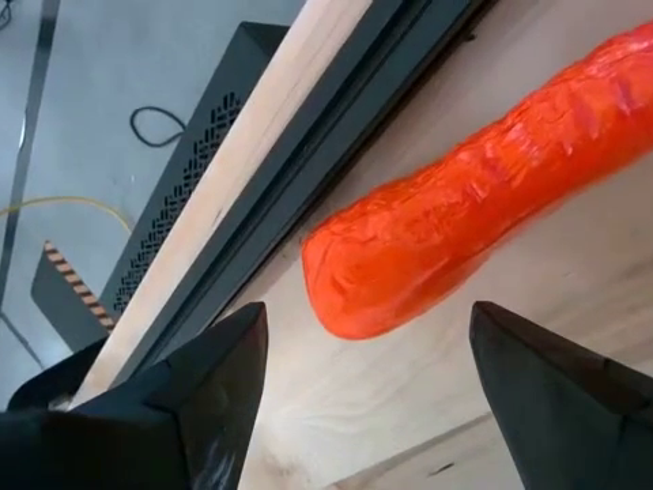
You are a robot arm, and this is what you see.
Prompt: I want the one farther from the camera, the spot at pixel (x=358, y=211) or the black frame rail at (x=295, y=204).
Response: Farther: the black frame rail at (x=295, y=204)

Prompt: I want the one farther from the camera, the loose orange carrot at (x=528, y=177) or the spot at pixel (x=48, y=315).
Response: Farther: the spot at pixel (x=48, y=315)

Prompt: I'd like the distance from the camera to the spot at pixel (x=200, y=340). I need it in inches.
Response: It's roughly 3.3 inches from the lens.

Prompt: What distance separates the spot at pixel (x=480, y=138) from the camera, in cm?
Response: The spot at pixel (x=480, y=138) sits about 10.6 centimeters away.

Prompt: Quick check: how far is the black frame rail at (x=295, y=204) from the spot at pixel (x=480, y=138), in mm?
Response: Roughly 65 millimeters.

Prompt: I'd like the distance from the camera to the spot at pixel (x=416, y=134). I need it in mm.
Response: It's about 136 millimeters away.

